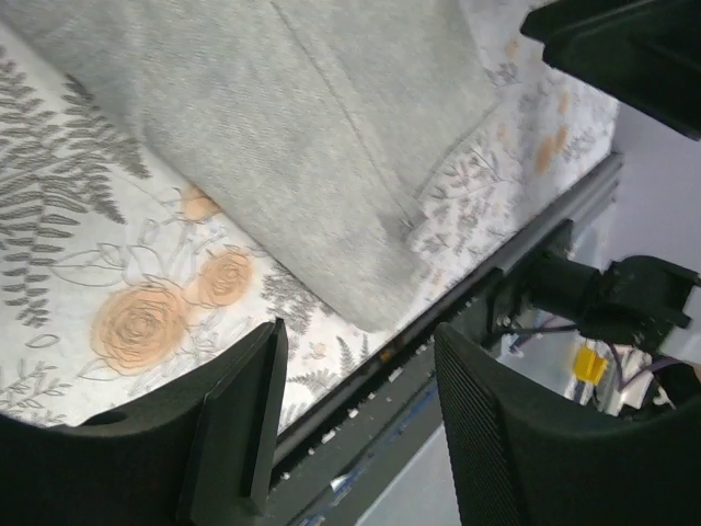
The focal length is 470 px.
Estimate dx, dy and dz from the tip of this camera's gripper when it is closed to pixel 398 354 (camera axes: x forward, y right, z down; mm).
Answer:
(216, 35, 51)

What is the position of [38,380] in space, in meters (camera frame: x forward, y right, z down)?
(0.171, -0.112, 0.042)

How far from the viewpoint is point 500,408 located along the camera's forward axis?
0.253 feet

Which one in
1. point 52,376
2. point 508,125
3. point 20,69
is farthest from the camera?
point 508,125

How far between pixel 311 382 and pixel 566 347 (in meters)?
0.620

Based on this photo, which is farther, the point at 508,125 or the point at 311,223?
the point at 508,125

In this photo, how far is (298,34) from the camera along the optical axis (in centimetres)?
20.9

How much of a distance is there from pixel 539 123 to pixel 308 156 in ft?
0.941

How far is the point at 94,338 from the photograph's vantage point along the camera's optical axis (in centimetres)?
18.1

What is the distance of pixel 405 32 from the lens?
26.0cm

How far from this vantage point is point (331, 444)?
328mm

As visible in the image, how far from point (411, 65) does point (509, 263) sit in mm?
259

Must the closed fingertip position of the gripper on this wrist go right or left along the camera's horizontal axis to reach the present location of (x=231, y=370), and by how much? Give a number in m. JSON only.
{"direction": "left", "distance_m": 0.027}

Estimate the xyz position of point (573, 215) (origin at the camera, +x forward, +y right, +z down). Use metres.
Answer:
(0.584, 0.281, -0.060)

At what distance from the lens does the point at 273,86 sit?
0.207 m

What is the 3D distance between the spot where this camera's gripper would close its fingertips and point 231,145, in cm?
10.1

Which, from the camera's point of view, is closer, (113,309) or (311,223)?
(113,309)

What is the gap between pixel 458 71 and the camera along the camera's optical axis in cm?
30.9

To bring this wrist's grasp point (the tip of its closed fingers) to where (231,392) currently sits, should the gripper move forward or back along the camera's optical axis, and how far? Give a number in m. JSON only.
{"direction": "back", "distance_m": 0.059}

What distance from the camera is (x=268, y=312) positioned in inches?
9.69

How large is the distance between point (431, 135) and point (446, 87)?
3.2 centimetres

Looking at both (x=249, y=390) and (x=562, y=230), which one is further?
(x=562, y=230)

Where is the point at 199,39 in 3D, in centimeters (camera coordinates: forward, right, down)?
(17.7, -5.6, -8.3)

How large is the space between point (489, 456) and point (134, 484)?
0.185 feet

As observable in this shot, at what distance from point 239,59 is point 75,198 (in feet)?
0.272

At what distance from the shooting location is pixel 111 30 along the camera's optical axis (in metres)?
0.155

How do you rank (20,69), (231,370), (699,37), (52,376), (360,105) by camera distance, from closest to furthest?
(231,370) → (20,69) → (52,376) → (699,37) → (360,105)
